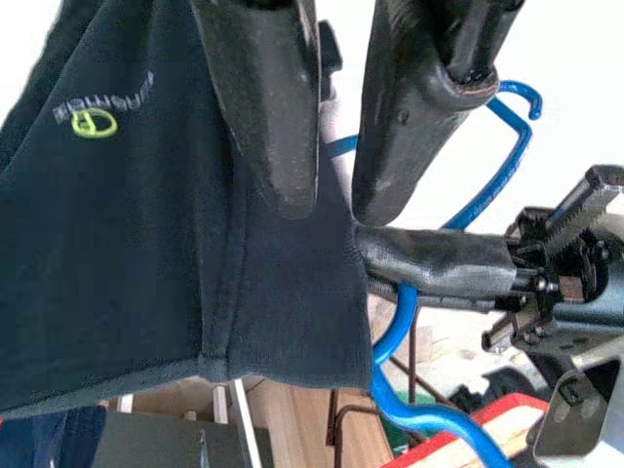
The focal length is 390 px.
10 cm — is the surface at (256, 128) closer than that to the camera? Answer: Yes
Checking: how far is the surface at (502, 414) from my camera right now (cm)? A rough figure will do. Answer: 57 cm
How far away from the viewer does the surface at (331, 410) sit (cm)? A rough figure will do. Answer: 98 cm
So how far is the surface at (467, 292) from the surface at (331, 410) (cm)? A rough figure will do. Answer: 89 cm
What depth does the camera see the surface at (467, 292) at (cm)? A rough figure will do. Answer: 19 cm
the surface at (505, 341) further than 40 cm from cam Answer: No
